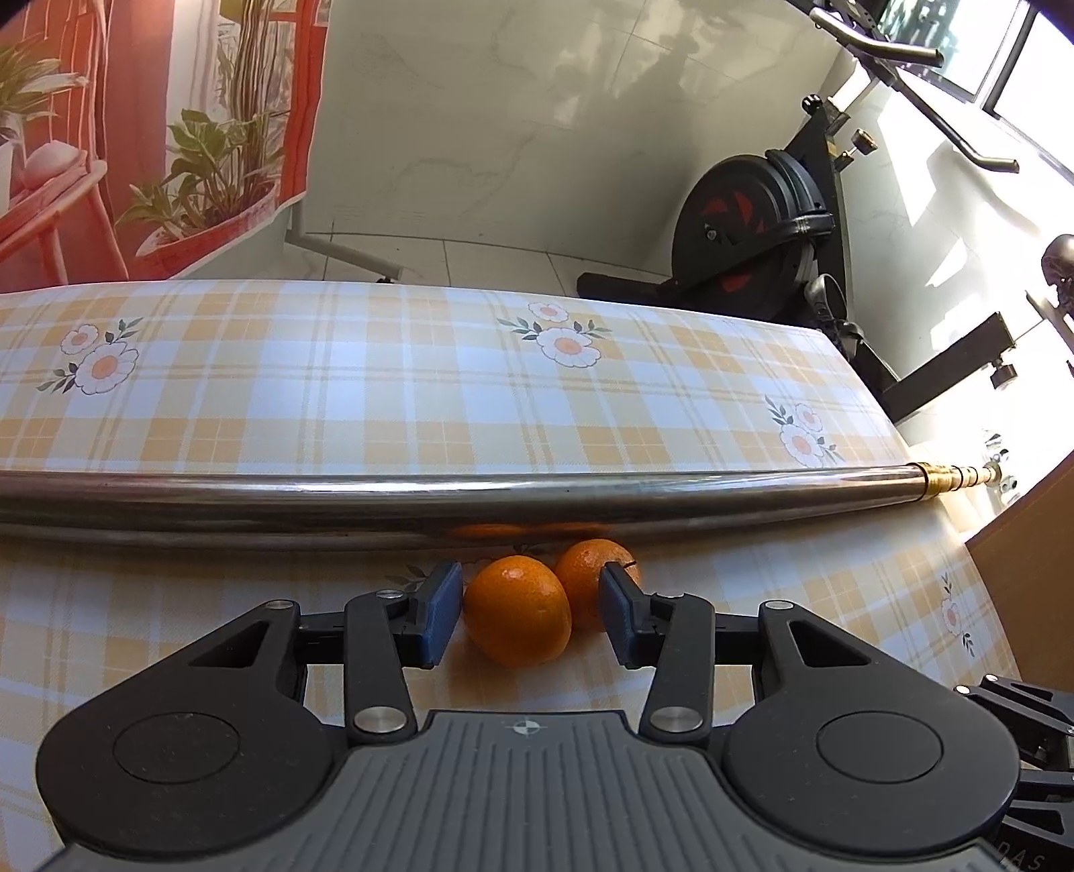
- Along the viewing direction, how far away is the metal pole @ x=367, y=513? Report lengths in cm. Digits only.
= 16.7
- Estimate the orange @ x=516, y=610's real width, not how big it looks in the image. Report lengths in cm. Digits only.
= 3.5
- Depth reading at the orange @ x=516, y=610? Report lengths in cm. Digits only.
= 15.6
